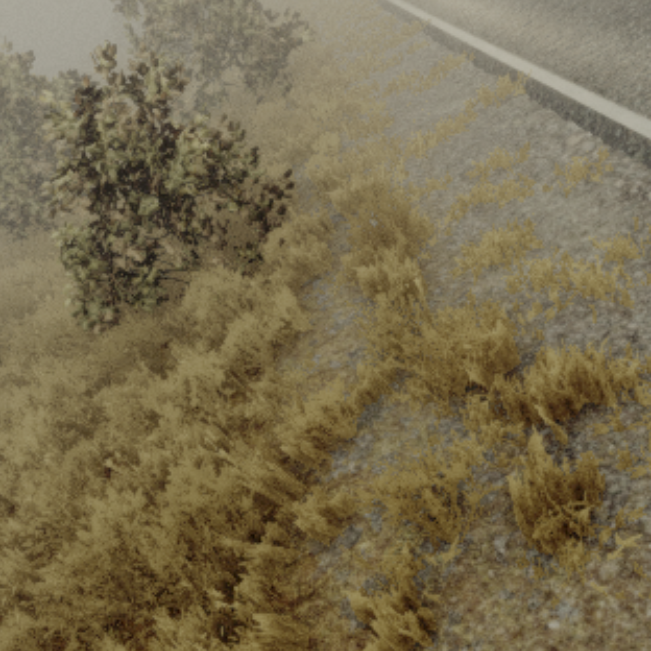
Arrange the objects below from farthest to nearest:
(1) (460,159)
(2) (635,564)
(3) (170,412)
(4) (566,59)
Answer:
(4) (566,59) > (1) (460,159) > (3) (170,412) > (2) (635,564)

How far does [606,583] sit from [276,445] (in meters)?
2.90

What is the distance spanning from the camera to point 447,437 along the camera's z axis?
13.8 ft

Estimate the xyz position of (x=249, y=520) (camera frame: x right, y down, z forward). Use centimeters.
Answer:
(-48, 128, 425)

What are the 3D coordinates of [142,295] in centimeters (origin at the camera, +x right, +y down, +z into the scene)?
(-199, -28, 773)

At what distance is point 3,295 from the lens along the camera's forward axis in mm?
10479

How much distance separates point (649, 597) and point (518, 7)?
11.1 metres

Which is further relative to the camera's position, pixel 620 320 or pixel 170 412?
pixel 170 412

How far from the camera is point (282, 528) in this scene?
171 inches

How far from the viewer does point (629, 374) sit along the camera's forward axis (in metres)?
3.81

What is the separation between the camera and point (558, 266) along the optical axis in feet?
17.3

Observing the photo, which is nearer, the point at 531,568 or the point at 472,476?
the point at 531,568

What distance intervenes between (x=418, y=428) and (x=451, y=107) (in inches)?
256

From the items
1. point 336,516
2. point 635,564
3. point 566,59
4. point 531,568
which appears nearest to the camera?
point 635,564

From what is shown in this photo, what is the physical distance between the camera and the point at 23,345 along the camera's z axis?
27.4 feet

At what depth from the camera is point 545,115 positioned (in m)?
7.83

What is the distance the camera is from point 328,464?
4614 mm

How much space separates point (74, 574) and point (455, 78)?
896 centimetres

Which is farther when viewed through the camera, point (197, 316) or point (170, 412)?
point (197, 316)

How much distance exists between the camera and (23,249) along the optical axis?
501 inches

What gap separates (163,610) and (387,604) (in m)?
1.60

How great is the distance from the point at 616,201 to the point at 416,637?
4278 mm

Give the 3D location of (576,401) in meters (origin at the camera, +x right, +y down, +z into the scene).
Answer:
(1.51, 0.46, 3.86)
